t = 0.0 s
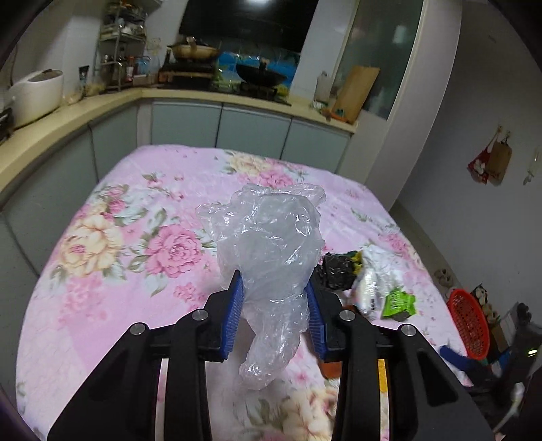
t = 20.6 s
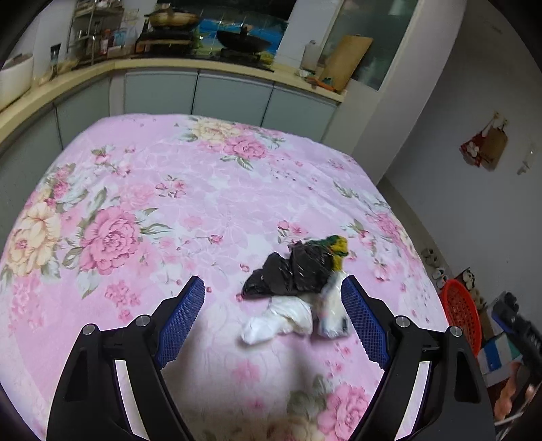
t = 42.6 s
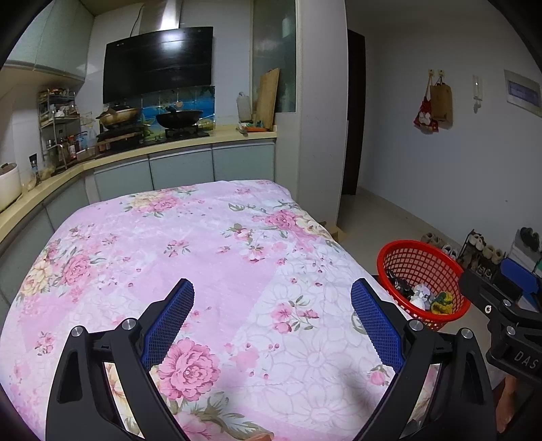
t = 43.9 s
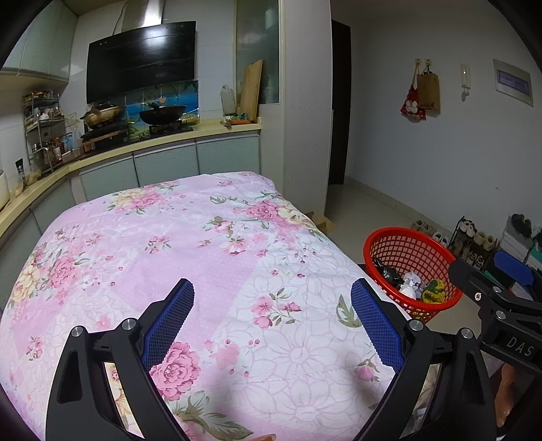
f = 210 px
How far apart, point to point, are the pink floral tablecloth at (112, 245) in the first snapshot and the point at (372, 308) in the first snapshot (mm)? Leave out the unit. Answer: 322
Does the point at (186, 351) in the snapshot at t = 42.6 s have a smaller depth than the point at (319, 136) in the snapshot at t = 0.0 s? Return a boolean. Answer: True
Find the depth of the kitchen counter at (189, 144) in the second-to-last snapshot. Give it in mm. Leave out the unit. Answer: 1026
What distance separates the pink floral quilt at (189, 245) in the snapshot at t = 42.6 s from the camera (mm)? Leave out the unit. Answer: 333
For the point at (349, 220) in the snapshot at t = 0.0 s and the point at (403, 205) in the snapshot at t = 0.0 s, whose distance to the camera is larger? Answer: point at (403, 205) in the snapshot at t = 0.0 s
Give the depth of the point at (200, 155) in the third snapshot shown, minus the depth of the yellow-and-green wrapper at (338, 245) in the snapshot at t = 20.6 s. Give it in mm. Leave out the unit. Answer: 847
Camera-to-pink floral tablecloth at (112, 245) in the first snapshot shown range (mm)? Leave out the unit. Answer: 215
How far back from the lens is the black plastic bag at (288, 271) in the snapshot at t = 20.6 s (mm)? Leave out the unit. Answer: 171
